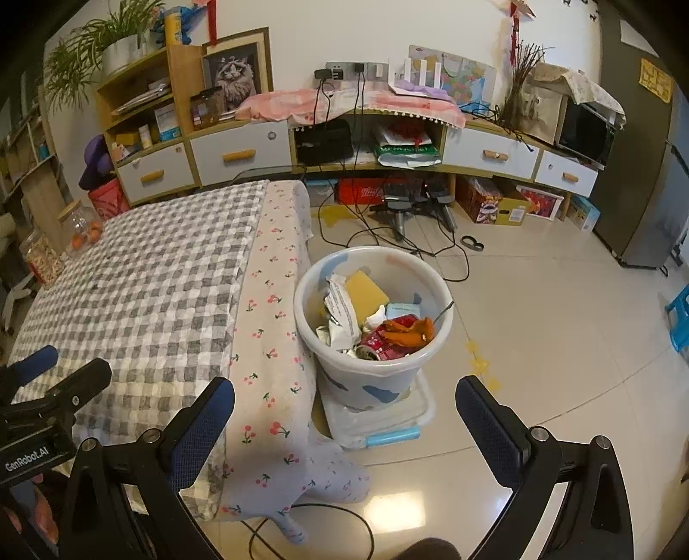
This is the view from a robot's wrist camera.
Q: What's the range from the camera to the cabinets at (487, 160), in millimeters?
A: ~831 mm
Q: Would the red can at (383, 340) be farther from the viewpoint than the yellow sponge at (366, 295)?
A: No
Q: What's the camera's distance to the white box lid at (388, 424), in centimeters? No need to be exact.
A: ~38 cm
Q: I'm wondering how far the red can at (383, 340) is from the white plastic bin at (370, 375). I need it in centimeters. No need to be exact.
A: ~6 cm
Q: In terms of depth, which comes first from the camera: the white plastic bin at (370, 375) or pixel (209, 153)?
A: The white plastic bin at (370, 375)
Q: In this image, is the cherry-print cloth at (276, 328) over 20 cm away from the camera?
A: Yes
